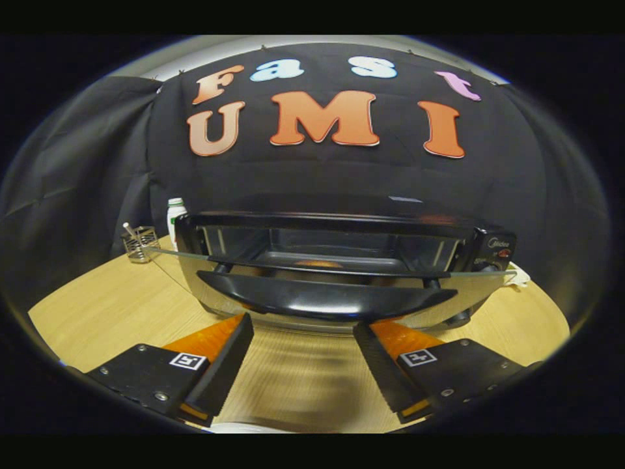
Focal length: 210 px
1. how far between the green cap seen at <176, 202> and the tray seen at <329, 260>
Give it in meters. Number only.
0.379
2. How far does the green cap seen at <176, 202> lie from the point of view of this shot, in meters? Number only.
0.423
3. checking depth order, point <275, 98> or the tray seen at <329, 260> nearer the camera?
tray seen at <329, 260>
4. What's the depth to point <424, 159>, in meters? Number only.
0.647
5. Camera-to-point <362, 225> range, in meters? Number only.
0.182
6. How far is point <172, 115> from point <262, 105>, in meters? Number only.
0.490
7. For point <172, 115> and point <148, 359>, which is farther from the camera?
point <172, 115>
